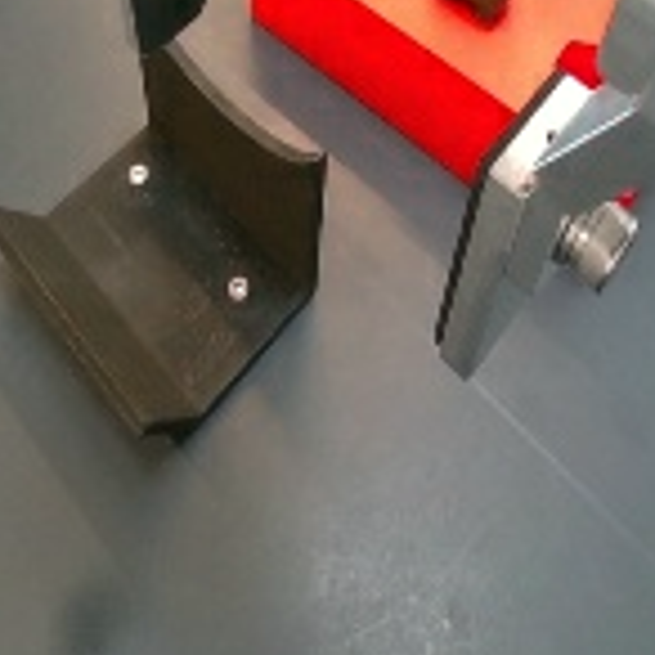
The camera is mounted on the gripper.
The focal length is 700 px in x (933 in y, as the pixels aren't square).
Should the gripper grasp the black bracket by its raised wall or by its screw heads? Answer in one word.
Wall

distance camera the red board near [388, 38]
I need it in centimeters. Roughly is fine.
Maybe 36 centimetres.

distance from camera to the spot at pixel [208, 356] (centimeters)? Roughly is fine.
It's roughly 32 centimetres from the lens.

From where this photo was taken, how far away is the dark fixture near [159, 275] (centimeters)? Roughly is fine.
Depth: 33 centimetres.

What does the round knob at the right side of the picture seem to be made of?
Shiny silver metal

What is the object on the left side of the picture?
It is a black bracket or holder with a flat base, a raised curved wall and two screws.

